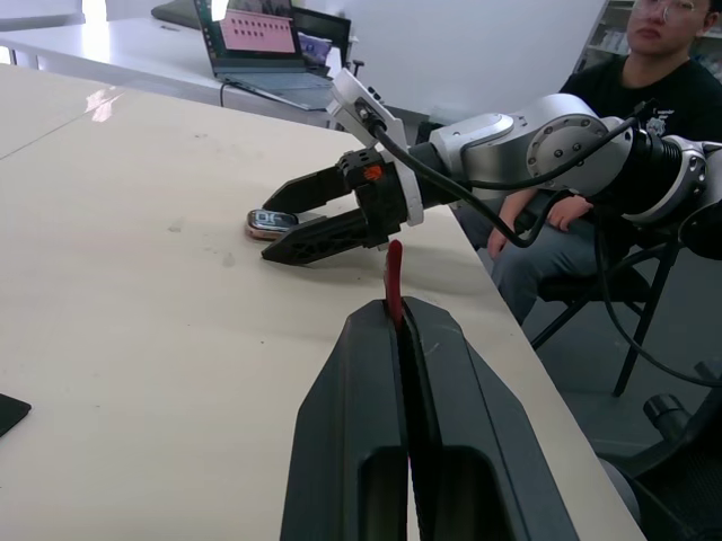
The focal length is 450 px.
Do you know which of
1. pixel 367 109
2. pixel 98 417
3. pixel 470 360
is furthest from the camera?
pixel 367 109

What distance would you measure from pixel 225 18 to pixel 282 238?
2.767ft

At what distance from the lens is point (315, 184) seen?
359 mm

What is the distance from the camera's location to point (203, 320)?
251mm

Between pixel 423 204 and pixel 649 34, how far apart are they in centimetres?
100.9

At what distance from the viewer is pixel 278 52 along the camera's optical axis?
1050 mm

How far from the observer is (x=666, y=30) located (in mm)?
961

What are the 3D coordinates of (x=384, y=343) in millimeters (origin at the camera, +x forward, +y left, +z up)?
(76, -4, -12)

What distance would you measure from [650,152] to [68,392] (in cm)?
37.3

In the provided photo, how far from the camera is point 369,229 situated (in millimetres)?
311

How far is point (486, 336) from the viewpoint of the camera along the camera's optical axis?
30.6 centimetres

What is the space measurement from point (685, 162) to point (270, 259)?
299mm

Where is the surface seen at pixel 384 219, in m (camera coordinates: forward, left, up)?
(0.309, -0.015, 0.037)

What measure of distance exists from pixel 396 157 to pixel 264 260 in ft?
0.384

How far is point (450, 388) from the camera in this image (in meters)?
0.067

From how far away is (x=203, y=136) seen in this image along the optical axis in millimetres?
519

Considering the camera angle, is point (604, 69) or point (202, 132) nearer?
point (202, 132)

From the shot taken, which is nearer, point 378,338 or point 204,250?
point 378,338

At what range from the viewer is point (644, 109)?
12.08 inches

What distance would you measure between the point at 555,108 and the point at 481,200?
7.7cm

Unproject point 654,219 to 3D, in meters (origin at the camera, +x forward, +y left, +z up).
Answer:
(0.326, -0.216, 0.040)

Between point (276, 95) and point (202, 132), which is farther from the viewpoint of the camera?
point (276, 95)

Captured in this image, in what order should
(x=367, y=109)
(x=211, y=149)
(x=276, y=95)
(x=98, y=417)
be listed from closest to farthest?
(x=98, y=417), (x=367, y=109), (x=211, y=149), (x=276, y=95)
